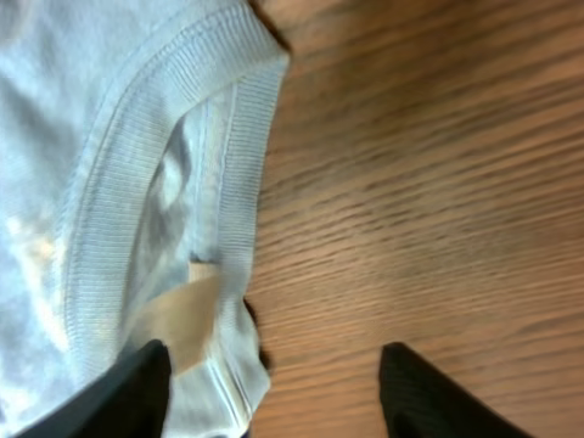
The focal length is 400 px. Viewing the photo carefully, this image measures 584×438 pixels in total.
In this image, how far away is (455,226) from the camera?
0.455ft

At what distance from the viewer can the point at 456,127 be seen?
0.119 m

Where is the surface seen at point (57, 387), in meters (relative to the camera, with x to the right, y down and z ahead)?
(-0.119, 0.085, 0.193)

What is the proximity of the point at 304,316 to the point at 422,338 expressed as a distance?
0.051 metres

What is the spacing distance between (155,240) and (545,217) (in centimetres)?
13.8

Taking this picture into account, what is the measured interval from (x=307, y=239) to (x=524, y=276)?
8.1 centimetres

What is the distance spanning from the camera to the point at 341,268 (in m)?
0.155

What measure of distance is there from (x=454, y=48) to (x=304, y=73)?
41 millimetres

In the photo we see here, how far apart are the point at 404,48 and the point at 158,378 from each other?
104mm

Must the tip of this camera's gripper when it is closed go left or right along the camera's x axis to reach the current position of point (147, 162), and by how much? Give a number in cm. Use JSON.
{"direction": "left", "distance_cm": 4.5}

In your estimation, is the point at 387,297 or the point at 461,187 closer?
the point at 461,187

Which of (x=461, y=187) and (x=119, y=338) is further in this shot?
(x=119, y=338)

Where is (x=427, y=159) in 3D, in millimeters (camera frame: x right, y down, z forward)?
(43, -19, 126)

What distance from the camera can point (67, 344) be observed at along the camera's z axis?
0.168 metres

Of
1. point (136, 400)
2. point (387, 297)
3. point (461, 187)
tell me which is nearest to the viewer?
point (136, 400)

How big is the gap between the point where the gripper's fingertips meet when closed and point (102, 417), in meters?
0.043

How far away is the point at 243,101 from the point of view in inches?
4.75

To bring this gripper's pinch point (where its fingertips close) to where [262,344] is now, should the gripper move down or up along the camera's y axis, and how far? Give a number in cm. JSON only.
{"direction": "down", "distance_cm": 2.5}

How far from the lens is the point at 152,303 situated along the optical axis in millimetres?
164

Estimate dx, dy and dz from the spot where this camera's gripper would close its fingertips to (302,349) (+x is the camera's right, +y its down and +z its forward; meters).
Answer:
(0.009, 0.027, 0.091)

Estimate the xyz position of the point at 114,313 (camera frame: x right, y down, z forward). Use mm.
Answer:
(-74, 39, 160)

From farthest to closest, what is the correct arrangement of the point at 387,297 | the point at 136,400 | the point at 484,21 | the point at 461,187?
the point at 387,297 > the point at 461,187 > the point at 484,21 > the point at 136,400

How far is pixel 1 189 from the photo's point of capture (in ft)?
0.469

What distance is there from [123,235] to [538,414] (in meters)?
0.206

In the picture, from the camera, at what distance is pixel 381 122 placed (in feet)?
0.397

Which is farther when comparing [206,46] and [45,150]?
[45,150]

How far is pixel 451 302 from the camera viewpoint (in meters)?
0.159
